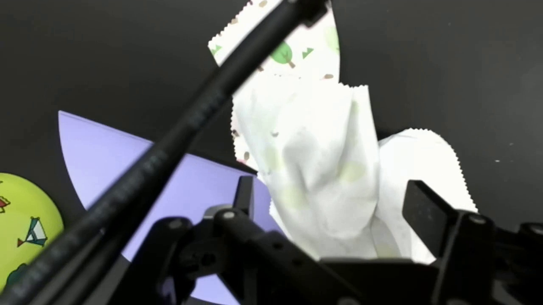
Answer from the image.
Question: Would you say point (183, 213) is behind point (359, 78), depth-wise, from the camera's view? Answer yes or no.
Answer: yes

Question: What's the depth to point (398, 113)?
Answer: 7.9 in

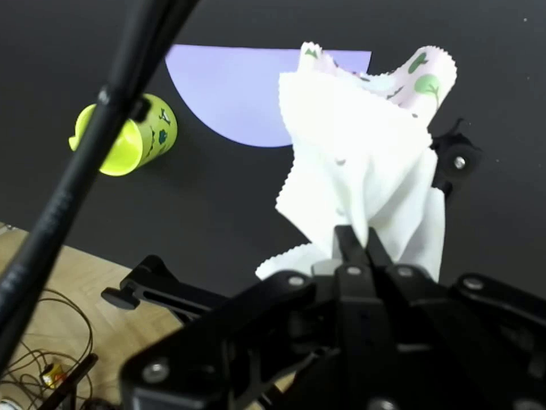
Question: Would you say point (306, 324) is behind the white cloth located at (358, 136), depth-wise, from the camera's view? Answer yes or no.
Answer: no

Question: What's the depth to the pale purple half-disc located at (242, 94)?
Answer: 20.9 in

